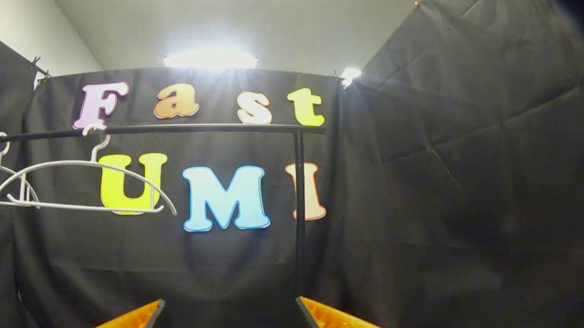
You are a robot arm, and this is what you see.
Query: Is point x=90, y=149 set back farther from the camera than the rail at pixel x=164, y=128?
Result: Yes
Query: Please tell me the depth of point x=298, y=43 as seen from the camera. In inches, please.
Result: It's roughly 110.8 inches from the lens.
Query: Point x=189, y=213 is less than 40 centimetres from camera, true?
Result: No
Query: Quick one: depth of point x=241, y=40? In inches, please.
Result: Approximately 105.8 inches.
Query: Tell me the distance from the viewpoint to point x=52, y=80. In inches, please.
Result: Estimated at 40.2 inches.
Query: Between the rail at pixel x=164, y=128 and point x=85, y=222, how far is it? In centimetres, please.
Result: About 77.3 centimetres.
